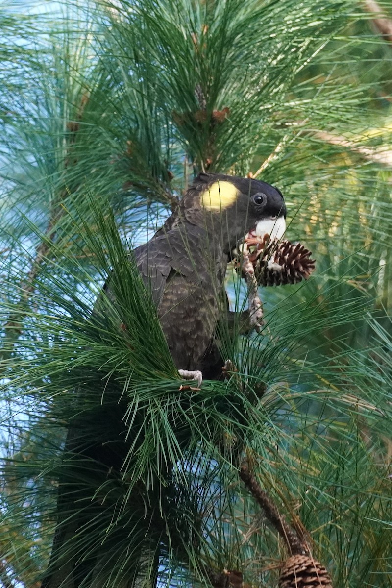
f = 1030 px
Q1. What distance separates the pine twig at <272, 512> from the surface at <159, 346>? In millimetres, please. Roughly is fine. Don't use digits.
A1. Two hundred eighteen millimetres

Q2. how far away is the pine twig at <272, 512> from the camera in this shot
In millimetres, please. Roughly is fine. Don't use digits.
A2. One thousand ninety-one millimetres

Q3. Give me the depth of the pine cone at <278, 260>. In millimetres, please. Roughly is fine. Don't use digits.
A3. One thousand one hundred sixty millimetres

